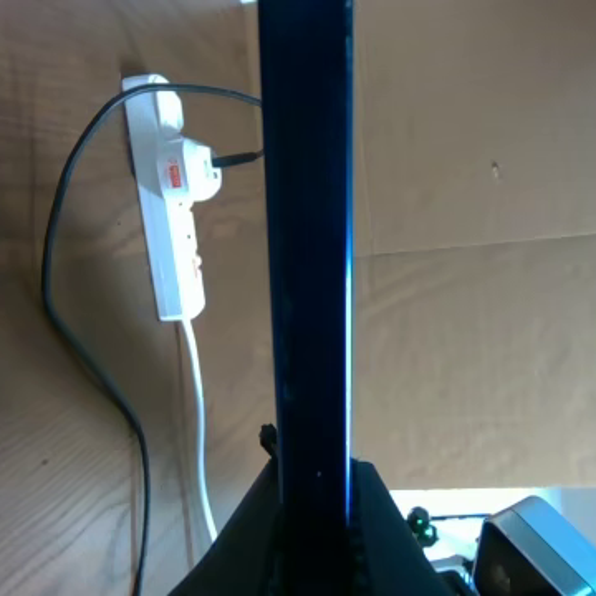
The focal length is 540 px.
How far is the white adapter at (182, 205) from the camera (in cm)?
46.9
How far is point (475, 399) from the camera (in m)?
0.897
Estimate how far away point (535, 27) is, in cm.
78.9
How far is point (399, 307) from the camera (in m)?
0.895
